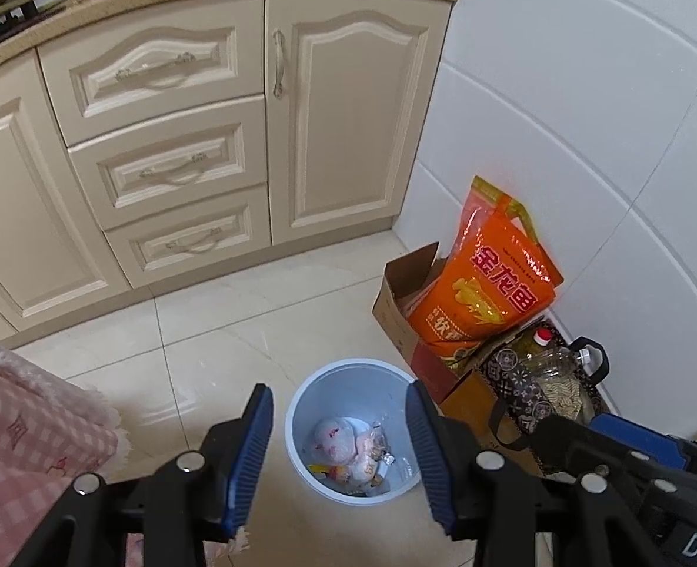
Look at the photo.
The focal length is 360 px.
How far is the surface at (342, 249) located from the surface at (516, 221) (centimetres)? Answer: 56.9cm
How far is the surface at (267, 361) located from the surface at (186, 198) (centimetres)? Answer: 43.9cm
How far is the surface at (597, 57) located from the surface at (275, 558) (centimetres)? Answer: 110.7cm
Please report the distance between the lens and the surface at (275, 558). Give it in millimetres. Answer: 585mm
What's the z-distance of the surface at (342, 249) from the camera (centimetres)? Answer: 112.1cm
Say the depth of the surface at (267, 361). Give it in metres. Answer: 0.871m
